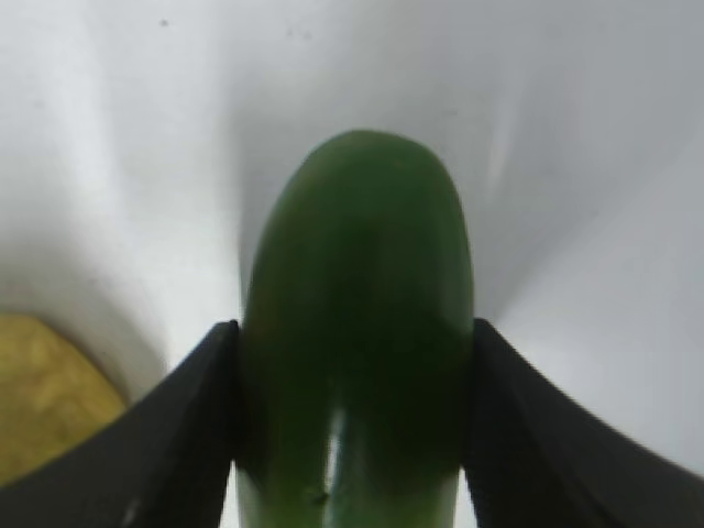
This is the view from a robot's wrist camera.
- From the camera, how far is the point at column 518, row 162?
- 10.8 centimetres.
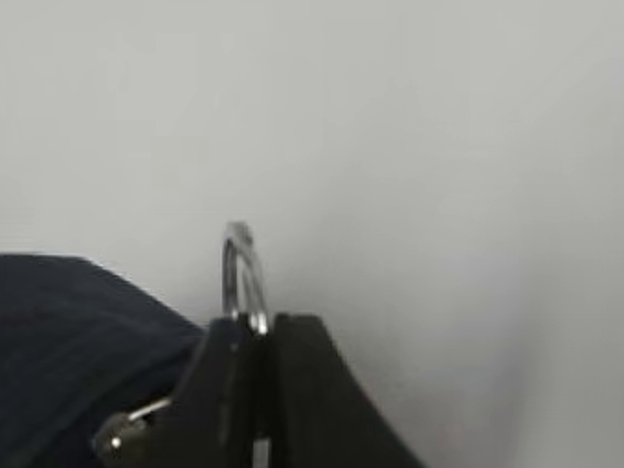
- From the camera, how far is the point at column 529, row 367?
- 29.2 centimetres.
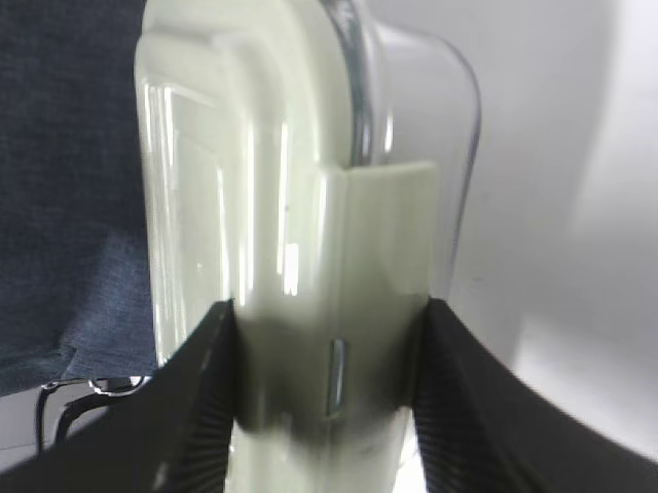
- From the camera, how far is the point at column 333, row 356?
- 9.7 centimetres.
